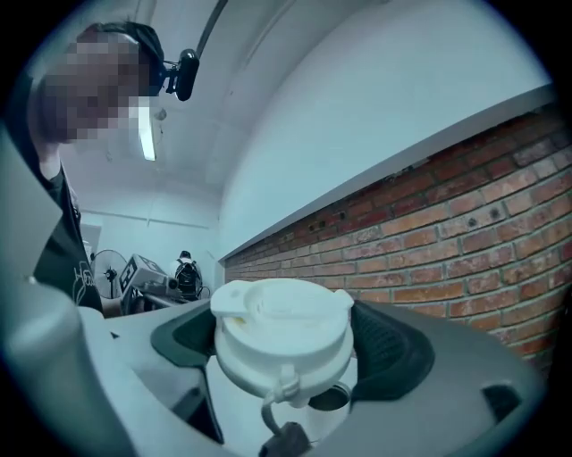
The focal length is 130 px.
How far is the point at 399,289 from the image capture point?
341 mm

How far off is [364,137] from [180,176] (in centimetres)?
321.7

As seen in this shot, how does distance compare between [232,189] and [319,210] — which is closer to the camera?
[319,210]

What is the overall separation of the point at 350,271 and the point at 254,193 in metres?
0.930

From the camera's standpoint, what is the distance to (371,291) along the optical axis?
0.417 metres

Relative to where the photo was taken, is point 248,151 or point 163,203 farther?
point 163,203

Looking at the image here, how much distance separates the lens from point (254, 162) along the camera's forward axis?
48.21 inches

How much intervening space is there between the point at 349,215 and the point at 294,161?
403mm

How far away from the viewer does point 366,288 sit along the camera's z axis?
1.418ft

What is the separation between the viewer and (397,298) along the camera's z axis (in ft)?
1.112

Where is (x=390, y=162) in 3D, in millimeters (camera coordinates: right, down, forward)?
(305, -204, 309)

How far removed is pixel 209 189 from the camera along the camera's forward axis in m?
2.672

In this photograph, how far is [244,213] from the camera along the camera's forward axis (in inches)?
48.79

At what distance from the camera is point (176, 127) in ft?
4.361

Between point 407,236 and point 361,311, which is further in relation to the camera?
point 407,236

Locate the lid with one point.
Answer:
[281, 330]

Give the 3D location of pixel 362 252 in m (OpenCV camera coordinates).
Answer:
(0.294, 0.077, 0.472)

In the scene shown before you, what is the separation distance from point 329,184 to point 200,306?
1.657ft
